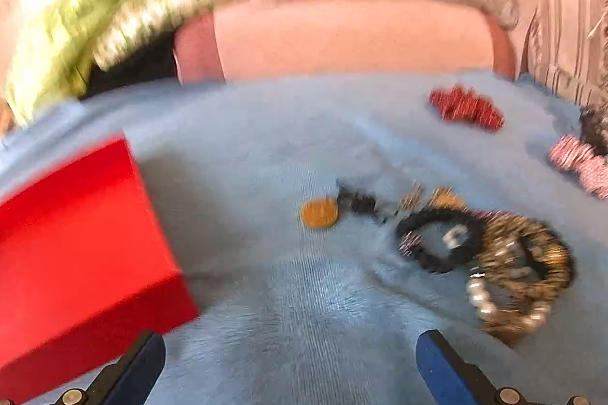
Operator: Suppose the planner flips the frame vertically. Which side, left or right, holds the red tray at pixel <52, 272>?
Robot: left
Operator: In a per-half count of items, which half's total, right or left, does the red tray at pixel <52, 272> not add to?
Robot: right
